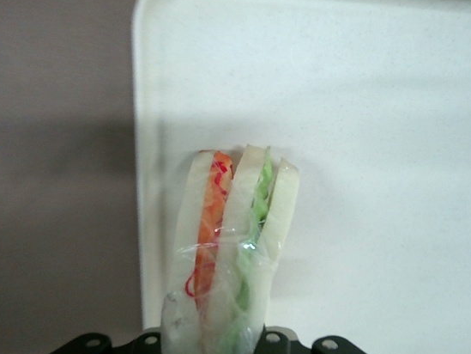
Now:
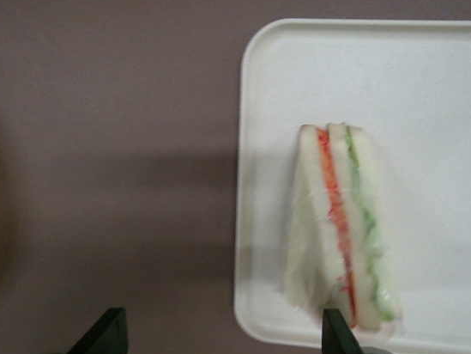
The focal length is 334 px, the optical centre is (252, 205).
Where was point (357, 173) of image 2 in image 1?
moved
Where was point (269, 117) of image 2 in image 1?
[181, 109]
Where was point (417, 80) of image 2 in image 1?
[382, 62]
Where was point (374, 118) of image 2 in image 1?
[327, 113]
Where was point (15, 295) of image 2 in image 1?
out of view
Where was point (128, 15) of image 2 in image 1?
out of view
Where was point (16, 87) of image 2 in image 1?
out of view
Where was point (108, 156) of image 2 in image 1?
out of view
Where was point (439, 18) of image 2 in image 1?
out of view
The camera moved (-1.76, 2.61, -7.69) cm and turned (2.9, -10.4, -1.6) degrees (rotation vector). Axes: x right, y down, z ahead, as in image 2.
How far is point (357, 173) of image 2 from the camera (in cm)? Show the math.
In image 1: it moved, so can't triangulate
Depth by eye: about 24.0 cm
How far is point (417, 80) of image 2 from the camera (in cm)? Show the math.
In image 1: (382, 62)
Lens distortion: small
Without the rotation = (382, 62) rotated by (-2.9, 10.4, 1.6) degrees = (458, 74)
Shift in x = 458 - 417 = 41 px
Pixels from centre = 458 - 252 = 206 px
Depth = (focal length * move right - pixels from centre * move ahead) / shift = (334 * (-1.76) - 206 * (-7.69)) / 41 = (-587.84 - (-1584.14)) / 41 = 996.3 / 41 = 24.3 cm
